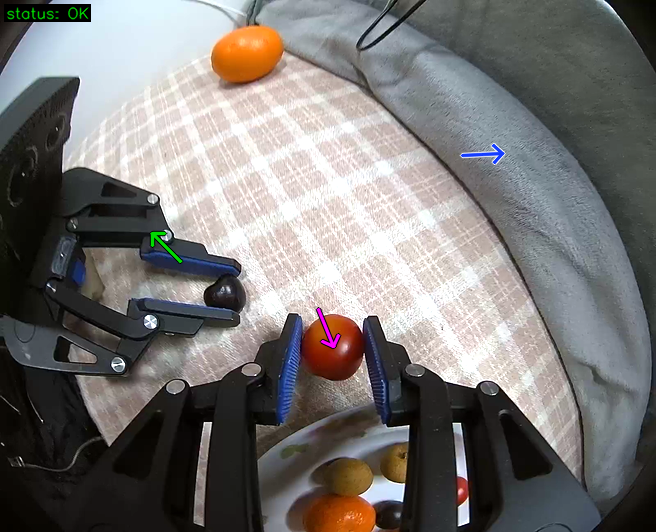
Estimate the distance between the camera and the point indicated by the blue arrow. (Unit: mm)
126 mm.
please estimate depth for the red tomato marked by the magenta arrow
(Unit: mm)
103 mm.
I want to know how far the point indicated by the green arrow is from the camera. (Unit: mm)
114 mm.
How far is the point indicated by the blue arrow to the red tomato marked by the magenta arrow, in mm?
156 mm.
